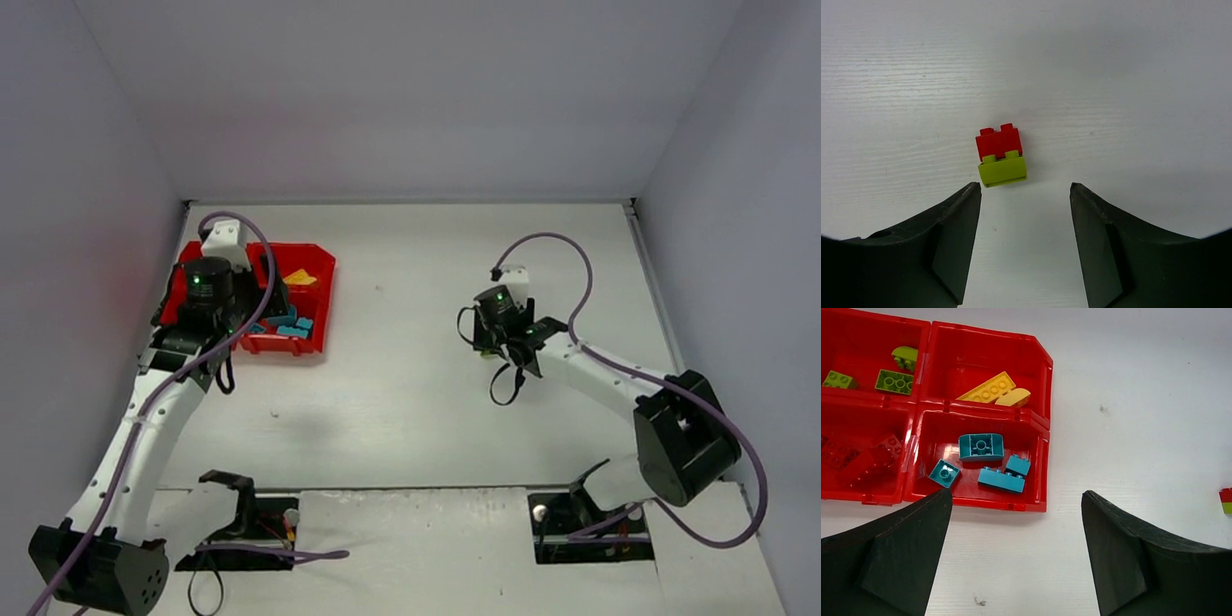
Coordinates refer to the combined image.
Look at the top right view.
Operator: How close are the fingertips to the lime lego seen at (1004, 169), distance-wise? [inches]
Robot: 1.2
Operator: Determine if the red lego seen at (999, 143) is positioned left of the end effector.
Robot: Yes
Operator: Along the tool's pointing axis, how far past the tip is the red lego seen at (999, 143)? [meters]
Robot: 0.042
